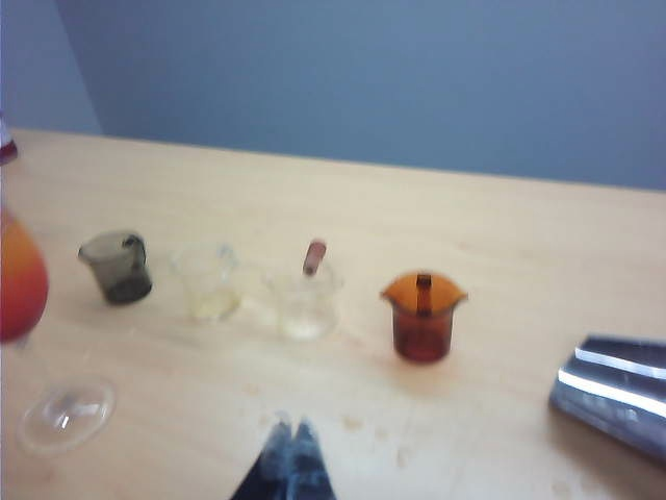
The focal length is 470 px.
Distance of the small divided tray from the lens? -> Can't see any small divided tray.
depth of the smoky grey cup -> 18.8 in.
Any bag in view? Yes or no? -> No.
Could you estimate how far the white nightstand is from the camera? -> White nightstand not found.
